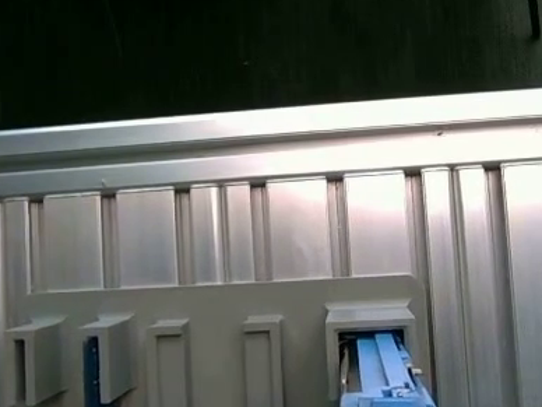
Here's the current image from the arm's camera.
Of the spot at (0,88) and the spot at (414,344), the one farther from the camera is the spot at (0,88).
Seen from the camera, the spot at (245,206) lies at a depth of 28.4 cm.
With the spot at (472,70) set to zero depth, the spot at (14,21) sits at 17.2 cm.
The vector from the spot at (369,130) to the spot at (0,88) has a length of 111.6 cm.
In the real scene, the spot at (472,70) and the spot at (14,21) are separated by 94.2 cm, point to point.
